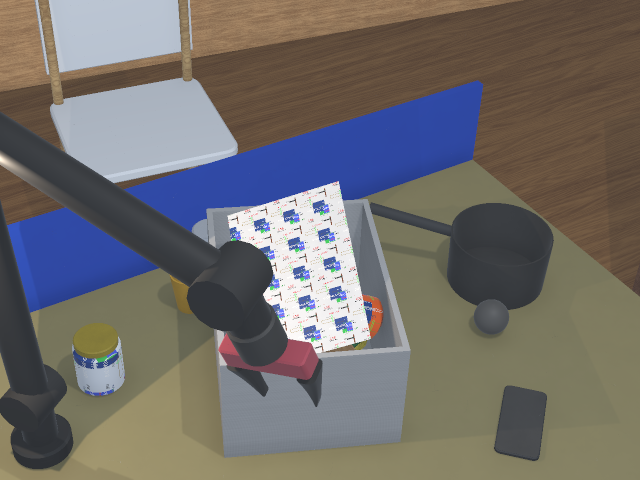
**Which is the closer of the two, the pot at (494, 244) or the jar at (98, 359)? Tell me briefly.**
Closer: the jar

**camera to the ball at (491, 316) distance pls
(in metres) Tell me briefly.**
1.96 metres, roughly.

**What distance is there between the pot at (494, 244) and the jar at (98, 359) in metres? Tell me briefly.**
Roughly 0.87 metres.

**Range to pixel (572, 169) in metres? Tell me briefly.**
Roughly 3.59 metres from the viewpoint.

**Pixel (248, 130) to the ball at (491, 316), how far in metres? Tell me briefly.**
I get 1.94 metres.

